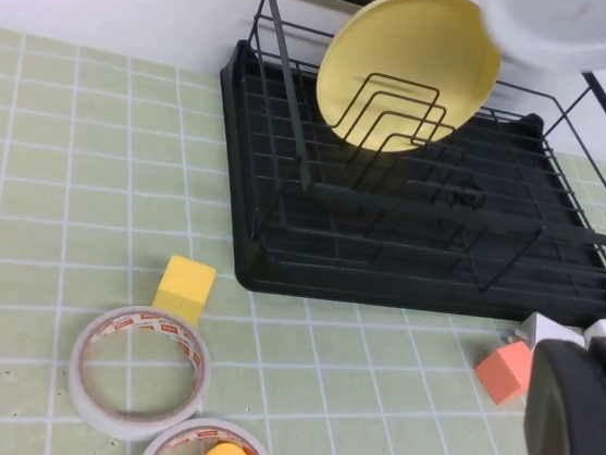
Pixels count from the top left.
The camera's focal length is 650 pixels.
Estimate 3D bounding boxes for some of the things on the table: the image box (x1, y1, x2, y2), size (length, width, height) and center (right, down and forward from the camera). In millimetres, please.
- tape roll: [69, 307, 211, 441], [93, 91, 17], [-112, 100, 460] mm

